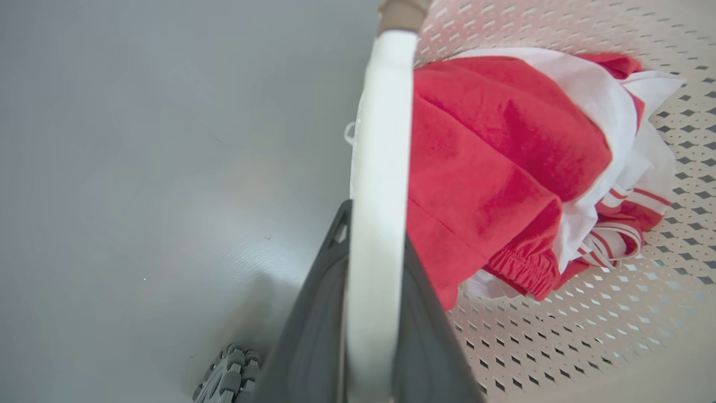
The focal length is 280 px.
estimated depth of point (559,129):
15 cm
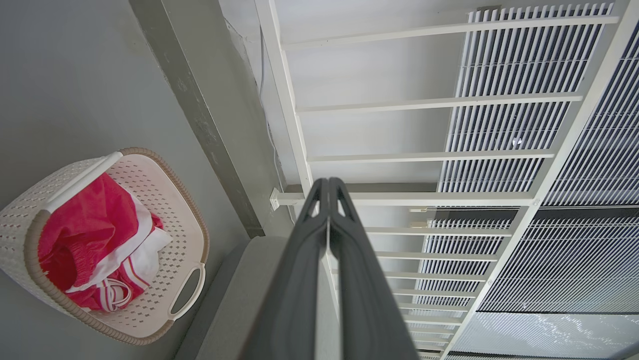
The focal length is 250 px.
estimated depth of point (558,267):
120 cm
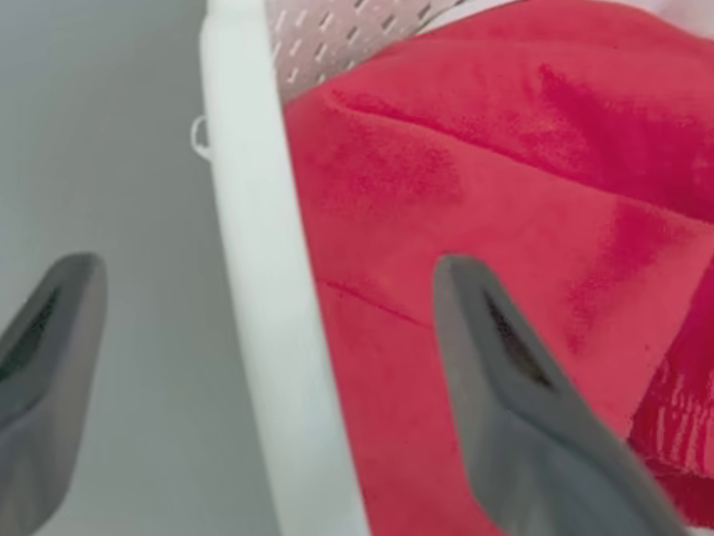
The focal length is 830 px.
estimated depth of point (540,148):
20 cm
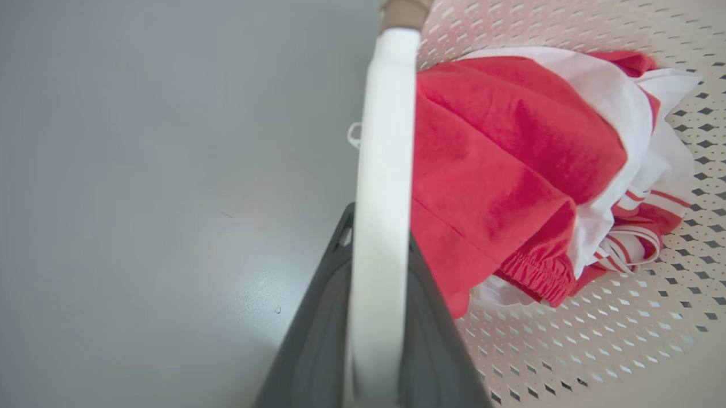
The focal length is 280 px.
estimated depth of point (576,110):
13 cm
